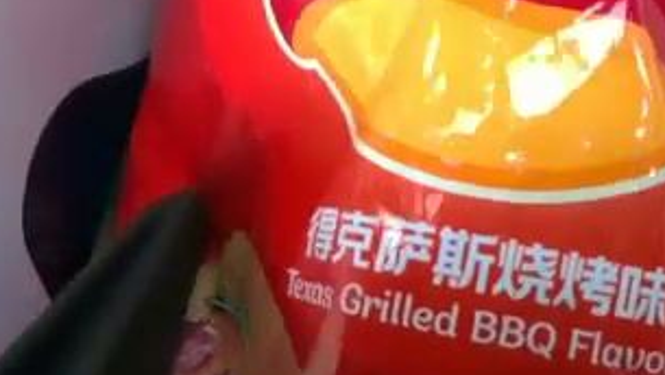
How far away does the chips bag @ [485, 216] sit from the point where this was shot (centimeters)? 8.7 cm.
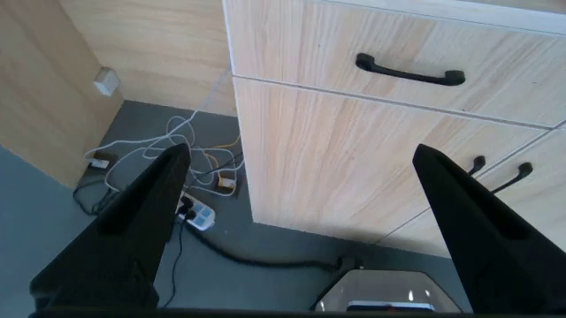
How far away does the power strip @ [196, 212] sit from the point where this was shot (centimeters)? 101.8 cm.
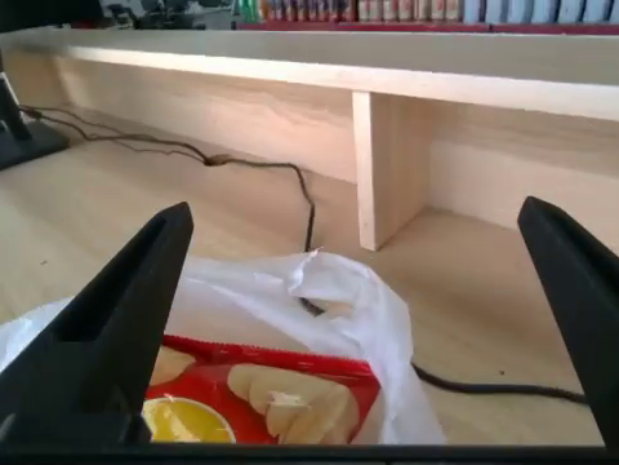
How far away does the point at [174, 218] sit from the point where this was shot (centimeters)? 11.1 cm.
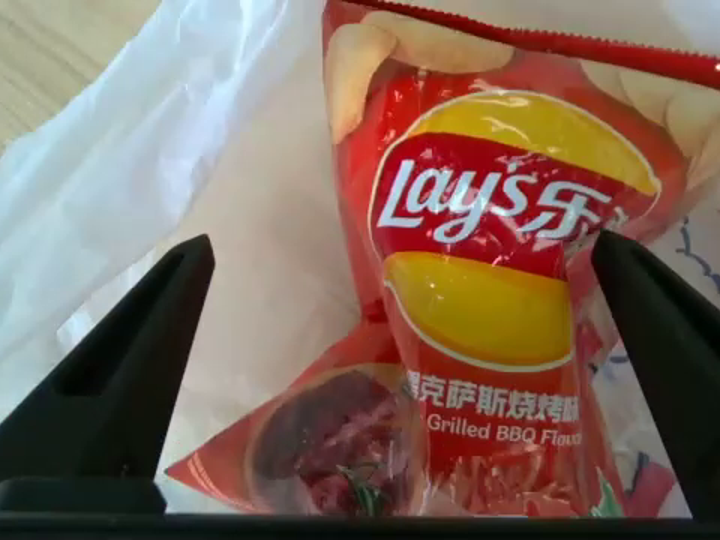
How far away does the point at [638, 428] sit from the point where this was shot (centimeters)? 18.1 cm.
